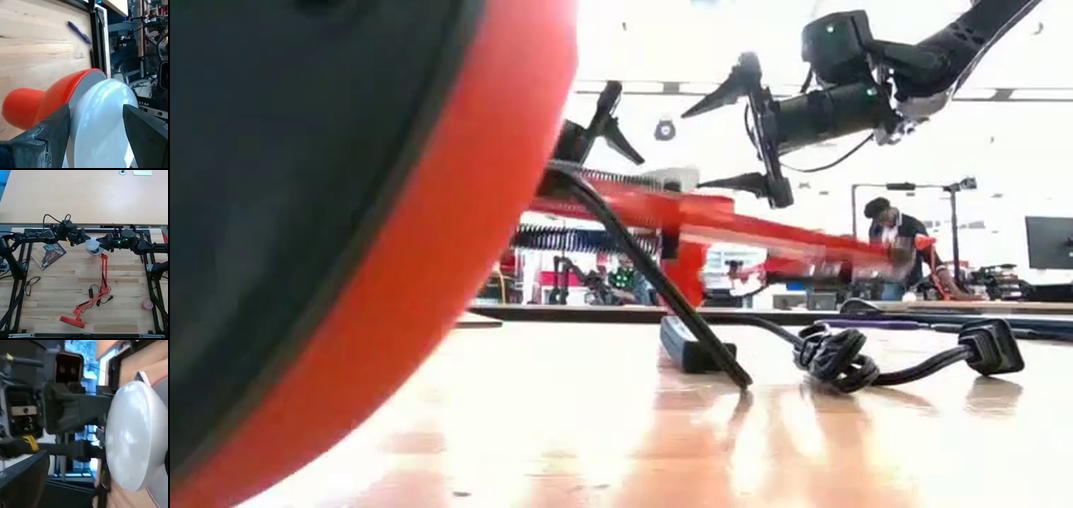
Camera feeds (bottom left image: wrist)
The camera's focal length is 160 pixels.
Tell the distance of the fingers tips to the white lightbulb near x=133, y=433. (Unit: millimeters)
23 mm.
